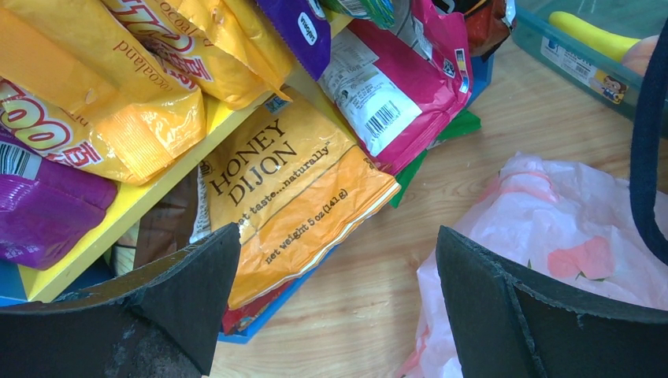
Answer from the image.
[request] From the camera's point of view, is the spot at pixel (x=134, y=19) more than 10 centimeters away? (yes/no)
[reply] Yes
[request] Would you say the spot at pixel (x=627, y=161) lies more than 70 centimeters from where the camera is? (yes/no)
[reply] No
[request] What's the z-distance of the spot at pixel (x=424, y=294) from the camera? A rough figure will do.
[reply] 30 centimeters
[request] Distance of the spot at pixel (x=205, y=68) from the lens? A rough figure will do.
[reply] 21 centimeters
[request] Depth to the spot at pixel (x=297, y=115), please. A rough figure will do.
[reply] 32 centimeters
